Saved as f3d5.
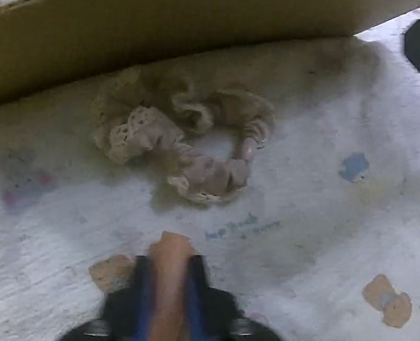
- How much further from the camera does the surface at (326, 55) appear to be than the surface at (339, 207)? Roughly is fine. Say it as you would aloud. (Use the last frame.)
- Three centimetres.
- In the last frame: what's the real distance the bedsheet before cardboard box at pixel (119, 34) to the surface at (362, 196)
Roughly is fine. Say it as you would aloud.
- Thirteen centimetres.
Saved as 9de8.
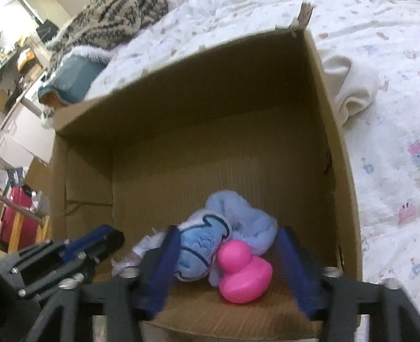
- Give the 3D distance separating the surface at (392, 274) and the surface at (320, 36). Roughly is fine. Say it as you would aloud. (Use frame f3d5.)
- Fourteen centimetres.
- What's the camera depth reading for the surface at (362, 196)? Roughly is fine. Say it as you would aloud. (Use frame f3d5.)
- Fifteen centimetres.
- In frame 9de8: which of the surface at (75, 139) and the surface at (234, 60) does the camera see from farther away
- The surface at (75, 139).
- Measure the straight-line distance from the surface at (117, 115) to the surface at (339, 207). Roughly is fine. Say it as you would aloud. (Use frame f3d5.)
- Eleven centimetres.
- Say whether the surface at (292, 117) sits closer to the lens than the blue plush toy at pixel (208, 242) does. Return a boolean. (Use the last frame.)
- False
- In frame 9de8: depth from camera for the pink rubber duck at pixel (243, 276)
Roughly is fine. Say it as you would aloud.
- Fourteen centimetres.
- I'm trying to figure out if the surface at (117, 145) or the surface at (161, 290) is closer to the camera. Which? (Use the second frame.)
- The surface at (161, 290).
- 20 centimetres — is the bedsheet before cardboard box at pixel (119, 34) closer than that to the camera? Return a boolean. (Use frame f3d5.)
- True
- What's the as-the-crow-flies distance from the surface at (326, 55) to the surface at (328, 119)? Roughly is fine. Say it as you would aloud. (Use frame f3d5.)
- Five centimetres.
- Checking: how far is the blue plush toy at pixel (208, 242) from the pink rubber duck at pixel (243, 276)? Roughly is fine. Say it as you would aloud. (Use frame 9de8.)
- Four centimetres.
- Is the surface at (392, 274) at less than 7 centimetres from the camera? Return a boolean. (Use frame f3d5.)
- False
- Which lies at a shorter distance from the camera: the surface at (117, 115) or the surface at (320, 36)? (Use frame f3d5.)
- The surface at (117, 115).
